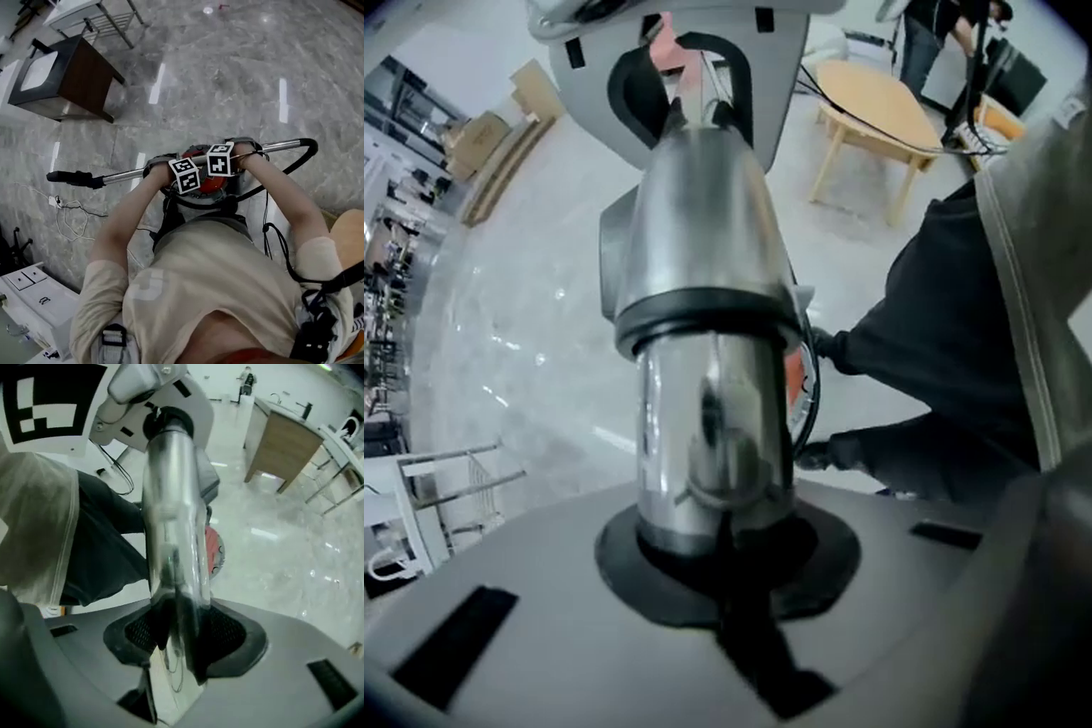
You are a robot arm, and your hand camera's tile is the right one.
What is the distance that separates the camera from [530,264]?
1.10 m

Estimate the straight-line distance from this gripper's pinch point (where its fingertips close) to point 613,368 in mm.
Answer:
997

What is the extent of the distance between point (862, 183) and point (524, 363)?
2.23 m

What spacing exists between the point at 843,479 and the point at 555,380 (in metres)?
1.51

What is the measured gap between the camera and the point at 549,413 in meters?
0.97

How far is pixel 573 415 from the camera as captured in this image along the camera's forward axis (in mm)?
952

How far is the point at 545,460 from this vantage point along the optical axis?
954 millimetres

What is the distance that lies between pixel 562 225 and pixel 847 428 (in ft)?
6.77

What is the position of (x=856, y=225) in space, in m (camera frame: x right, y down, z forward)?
(0.629, -0.665, 0.854)

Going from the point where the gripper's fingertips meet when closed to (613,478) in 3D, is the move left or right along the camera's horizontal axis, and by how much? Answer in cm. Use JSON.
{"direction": "left", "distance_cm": 55.5}

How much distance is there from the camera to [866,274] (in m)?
0.83

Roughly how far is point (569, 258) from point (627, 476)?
1.31m

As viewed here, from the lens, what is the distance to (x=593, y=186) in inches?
43.04

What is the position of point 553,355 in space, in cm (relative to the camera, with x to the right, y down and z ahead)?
(-98.1, -5.2, 100.1)

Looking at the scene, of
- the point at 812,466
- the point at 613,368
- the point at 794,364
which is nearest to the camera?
the point at 794,364

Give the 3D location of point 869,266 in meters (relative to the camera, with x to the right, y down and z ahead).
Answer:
(0.643, -0.437, 0.835)

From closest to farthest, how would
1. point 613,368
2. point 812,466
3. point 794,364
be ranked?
point 794,364 < point 812,466 < point 613,368

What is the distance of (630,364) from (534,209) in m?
1.78

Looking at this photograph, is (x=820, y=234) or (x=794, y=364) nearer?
(x=794, y=364)

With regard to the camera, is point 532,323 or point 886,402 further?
point 532,323

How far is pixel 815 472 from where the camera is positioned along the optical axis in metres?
0.80

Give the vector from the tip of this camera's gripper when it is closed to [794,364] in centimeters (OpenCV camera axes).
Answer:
(13.8, -5.1, 33.2)

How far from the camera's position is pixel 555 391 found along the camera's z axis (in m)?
0.98

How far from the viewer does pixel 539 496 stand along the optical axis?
0.94 m

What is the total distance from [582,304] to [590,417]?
60.6cm

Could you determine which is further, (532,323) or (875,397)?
(532,323)

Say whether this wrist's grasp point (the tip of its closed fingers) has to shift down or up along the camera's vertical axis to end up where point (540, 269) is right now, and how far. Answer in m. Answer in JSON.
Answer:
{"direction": "up", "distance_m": 0.696}
